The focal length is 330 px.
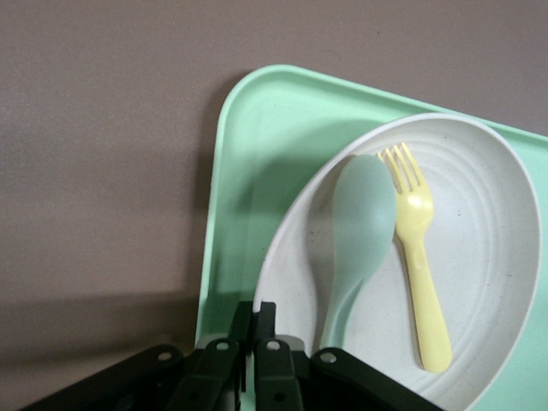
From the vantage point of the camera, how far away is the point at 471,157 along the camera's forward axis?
18.3 cm

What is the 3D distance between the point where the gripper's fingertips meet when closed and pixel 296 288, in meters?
0.030

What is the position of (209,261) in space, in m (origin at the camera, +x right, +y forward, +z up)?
(-0.032, 0.156, -0.025)

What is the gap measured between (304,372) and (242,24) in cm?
15.5

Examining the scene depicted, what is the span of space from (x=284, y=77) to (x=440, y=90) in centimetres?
11.3

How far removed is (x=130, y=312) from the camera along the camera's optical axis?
0.159 meters

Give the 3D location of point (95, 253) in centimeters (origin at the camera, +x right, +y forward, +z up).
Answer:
(-8.2, 15.0, -2.0)

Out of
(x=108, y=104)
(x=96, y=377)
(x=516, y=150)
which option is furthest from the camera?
(x=516, y=150)

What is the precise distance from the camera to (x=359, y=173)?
0.515 feet

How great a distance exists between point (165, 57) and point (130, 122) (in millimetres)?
33

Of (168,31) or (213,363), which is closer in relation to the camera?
(213,363)

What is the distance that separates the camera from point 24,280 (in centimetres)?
14.1

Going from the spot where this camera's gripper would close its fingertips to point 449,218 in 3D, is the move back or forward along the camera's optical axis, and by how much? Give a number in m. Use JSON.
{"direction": "forward", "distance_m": 0.037}

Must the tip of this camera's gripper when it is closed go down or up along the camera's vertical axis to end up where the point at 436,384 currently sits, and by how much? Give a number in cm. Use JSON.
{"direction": "down", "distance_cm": 4.9}

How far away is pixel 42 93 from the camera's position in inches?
5.29

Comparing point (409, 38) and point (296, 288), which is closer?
point (296, 288)

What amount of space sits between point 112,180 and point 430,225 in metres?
0.175

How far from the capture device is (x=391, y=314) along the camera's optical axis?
19.9cm

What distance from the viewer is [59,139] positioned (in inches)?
5.46

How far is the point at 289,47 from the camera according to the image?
0.172 meters

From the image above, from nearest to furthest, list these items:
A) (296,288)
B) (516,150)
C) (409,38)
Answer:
(296,288) < (409,38) < (516,150)

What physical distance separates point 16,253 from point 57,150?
0.152 feet

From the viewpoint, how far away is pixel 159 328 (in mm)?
165

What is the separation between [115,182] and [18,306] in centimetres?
6.6

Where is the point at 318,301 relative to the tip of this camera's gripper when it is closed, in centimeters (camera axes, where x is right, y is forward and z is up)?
(3.3, 1.2, 1.3)

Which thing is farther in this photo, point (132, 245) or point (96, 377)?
point (132, 245)

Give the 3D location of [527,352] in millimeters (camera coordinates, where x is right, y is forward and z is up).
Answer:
(199, 261, -114)
